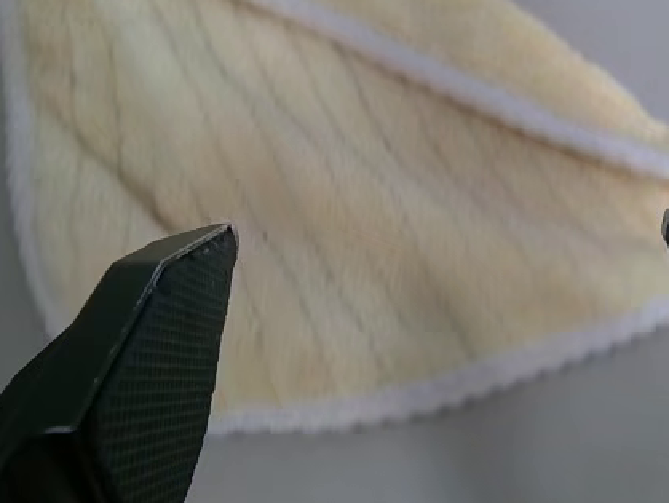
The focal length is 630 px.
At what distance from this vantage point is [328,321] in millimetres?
165

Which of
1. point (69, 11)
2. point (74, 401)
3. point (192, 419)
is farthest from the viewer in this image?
point (69, 11)

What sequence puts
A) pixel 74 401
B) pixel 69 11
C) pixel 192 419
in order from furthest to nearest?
1. pixel 69 11
2. pixel 192 419
3. pixel 74 401

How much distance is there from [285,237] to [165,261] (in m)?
0.10

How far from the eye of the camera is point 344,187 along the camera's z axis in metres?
0.18

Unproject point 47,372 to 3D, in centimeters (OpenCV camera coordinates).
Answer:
(-2.8, 1.2, 6.4)

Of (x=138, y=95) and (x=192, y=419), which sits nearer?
(x=192, y=419)

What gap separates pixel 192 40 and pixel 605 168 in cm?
13.7

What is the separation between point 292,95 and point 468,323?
90 millimetres

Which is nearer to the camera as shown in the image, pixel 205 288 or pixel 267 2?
pixel 205 288

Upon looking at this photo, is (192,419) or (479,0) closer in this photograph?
(192,419)

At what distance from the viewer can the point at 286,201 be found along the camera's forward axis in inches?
7.11

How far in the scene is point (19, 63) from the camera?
0.21 m

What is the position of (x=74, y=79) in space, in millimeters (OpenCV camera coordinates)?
(-82, -55, 203)

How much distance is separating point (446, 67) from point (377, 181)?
4.8 cm

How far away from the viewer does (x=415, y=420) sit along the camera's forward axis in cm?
15.4

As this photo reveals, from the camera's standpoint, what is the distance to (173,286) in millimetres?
78

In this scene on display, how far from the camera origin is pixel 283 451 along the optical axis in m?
0.15

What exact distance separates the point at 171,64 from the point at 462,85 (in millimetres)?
92

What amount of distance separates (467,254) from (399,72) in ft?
0.21

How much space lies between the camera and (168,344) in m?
0.08

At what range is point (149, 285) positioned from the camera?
7.4 centimetres

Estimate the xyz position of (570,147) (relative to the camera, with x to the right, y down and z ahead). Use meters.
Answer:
(0.073, -0.032, 0.187)
